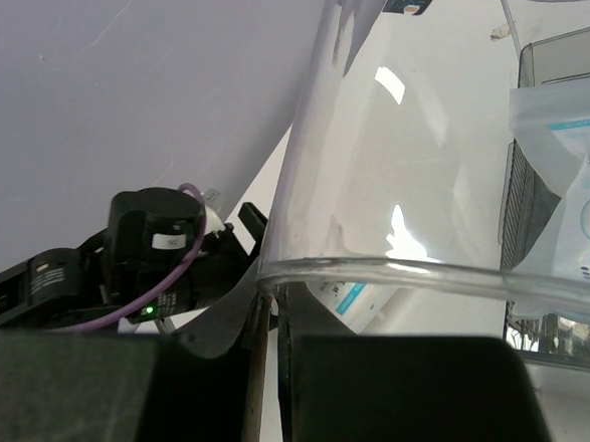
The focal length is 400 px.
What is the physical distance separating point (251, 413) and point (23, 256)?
65.8 cm

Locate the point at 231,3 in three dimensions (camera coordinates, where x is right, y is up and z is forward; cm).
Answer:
(-9.9, 34.0, 61.2)

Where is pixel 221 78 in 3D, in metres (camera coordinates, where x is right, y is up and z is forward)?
(-0.122, 0.237, 0.655)

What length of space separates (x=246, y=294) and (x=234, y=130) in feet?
2.100

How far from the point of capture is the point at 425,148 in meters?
0.512

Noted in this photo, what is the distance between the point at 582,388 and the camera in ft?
1.061

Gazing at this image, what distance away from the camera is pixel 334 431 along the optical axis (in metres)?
0.029

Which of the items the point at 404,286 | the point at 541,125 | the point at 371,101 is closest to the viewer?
the point at 541,125

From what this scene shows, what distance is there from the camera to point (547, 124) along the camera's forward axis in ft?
0.909

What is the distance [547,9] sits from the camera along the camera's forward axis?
0.481 metres

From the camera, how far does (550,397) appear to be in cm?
34.0

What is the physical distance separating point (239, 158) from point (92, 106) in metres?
0.261

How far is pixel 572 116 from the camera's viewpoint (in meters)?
0.268

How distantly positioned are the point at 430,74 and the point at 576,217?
1.263 ft

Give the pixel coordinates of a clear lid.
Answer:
(403, 177)

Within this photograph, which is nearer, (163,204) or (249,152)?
(163,204)

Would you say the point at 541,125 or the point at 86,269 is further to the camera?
the point at 86,269

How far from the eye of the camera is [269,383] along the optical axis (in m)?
0.535
